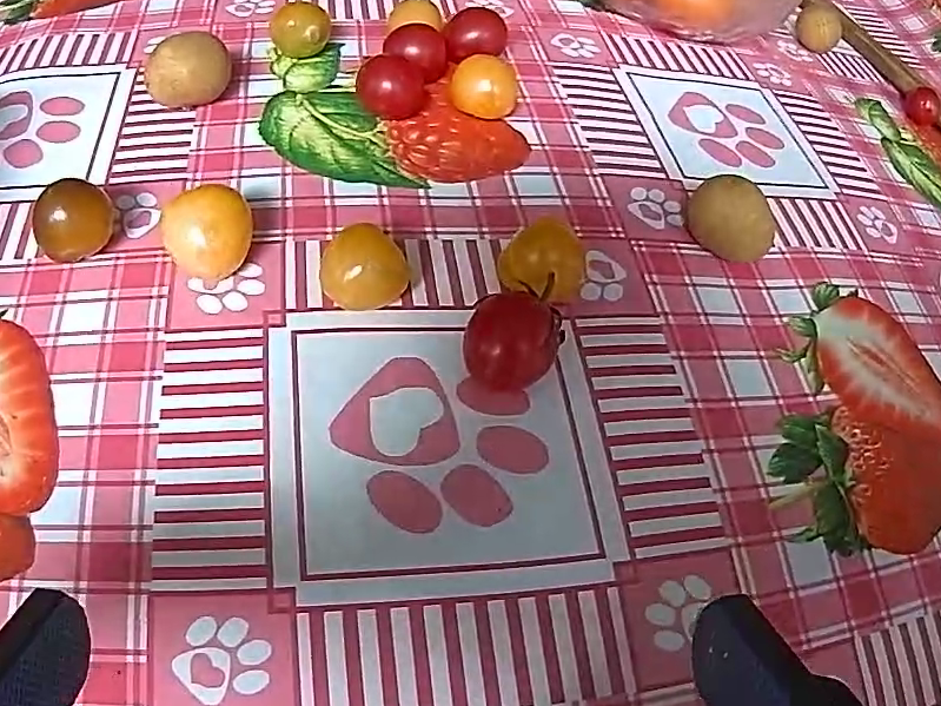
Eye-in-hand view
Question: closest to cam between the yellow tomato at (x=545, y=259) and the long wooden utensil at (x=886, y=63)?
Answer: the yellow tomato

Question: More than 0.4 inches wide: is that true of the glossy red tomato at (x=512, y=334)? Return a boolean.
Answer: true

